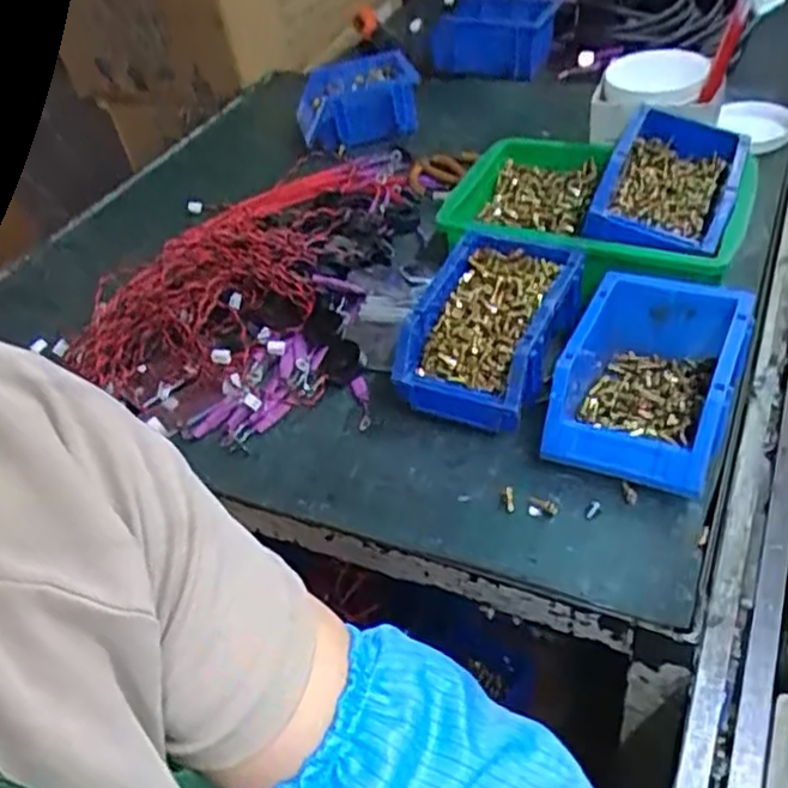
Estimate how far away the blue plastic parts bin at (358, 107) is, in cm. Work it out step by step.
Endpoints: (296, 114), (417, 86)
Physical span ≈ 15.6 cm
Apparent span = √((417 − 296)² + (114 − 86)²) = 124 px
Focal length ≈ 780 px
Depth = focal length × physical span ÷ apparent span = 780 × 15.6 ÷ 124 = 98.1 cm
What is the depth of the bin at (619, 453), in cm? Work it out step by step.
Endpoints: (676, 280), (621, 480)
Physical span ≈ 14.9 cm
Apparent span = √((676 − 621)² + (480 − 280)²) = 207 px
Depth = focal length × physical span ÷ apparent span = 780 × 14.9 ÷ 207 = 56.1 cm
